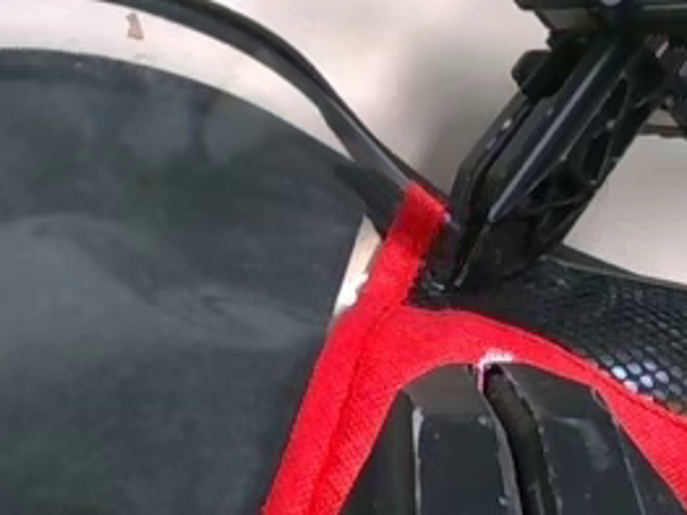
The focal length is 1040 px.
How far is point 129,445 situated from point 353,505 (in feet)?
0.411

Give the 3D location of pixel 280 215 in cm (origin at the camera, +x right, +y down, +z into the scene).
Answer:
(-1.5, -1.0, 25.0)

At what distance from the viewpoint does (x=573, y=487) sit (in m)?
0.071

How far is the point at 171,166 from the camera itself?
0.818 ft

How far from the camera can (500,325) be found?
9.06 inches

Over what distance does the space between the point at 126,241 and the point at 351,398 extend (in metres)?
0.065

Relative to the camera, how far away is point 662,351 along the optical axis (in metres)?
0.215

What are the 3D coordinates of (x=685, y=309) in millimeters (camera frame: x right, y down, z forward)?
(75, 12, 221)

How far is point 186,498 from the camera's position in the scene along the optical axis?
0.185m

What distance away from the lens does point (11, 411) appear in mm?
194

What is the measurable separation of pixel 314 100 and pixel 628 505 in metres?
0.222

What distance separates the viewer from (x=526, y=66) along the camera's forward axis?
270mm

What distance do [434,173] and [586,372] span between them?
0.348ft

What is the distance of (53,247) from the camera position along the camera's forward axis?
22.6 cm

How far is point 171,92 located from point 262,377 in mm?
89

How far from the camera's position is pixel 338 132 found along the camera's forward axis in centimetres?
27.6

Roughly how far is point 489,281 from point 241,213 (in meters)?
0.062

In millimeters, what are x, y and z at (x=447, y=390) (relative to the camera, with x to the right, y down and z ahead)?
(9, 11, 86)
